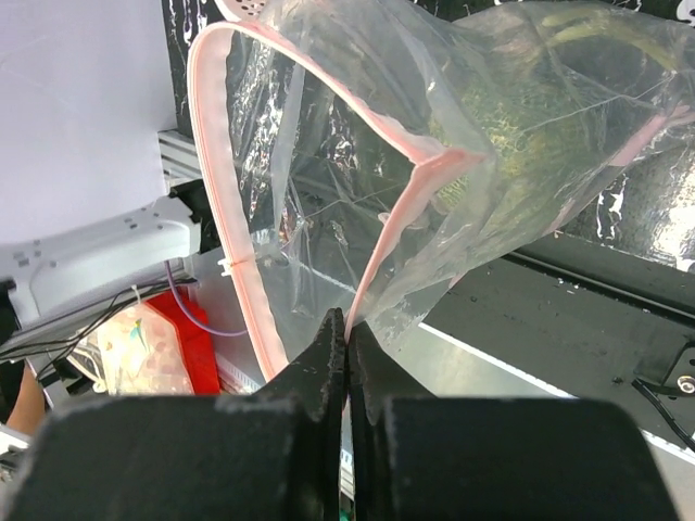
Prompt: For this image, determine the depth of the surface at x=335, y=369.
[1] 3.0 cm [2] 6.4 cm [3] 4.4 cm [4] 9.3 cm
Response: [4]

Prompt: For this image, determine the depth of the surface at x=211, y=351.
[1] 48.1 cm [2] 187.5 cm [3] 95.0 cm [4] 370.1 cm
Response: [3]

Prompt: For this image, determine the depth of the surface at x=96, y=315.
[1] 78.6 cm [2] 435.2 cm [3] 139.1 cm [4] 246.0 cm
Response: [1]

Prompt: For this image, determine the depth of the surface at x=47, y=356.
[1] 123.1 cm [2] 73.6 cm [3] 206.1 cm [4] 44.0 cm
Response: [2]

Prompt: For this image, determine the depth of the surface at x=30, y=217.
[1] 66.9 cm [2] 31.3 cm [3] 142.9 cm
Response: [1]

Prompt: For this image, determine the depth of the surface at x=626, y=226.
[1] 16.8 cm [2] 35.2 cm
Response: [2]

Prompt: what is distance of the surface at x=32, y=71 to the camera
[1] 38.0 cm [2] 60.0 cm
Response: [2]

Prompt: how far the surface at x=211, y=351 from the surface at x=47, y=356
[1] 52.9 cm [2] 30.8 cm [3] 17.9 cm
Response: [2]

